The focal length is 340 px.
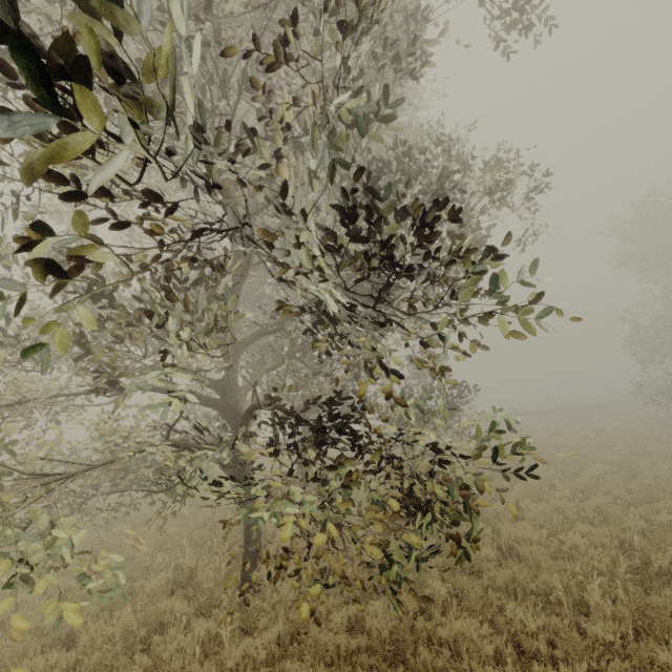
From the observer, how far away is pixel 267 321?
10344mm

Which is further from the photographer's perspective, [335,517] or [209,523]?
[209,523]

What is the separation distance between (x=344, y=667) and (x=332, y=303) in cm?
486

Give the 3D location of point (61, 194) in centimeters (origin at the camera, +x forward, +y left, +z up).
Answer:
(150, 122, 63)

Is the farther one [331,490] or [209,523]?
[209,523]

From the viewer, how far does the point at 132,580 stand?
7.20 m

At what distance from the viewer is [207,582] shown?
6.31m

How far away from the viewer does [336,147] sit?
228cm

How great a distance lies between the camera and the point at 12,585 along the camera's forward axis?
295 centimetres

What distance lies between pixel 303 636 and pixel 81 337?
5.13 meters

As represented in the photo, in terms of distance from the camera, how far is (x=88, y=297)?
4102 mm

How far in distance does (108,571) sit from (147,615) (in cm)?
366

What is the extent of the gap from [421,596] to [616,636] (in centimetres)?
275

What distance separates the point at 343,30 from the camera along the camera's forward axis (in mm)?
2252

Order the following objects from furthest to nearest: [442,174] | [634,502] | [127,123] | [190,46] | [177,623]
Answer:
[634,502] → [177,623] → [442,174] → [190,46] → [127,123]

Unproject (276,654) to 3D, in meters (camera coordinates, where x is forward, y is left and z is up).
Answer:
(4.79, 0.85, -4.54)

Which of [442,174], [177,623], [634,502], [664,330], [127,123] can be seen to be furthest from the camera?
[664,330]

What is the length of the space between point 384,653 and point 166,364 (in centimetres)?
497

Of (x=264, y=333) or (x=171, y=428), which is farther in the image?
(x=264, y=333)

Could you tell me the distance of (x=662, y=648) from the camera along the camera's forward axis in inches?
167

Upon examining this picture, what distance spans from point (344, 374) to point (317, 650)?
480 centimetres

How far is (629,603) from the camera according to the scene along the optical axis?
15.2ft

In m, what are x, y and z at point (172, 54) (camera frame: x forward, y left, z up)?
(0.96, 0.47, 0.81)
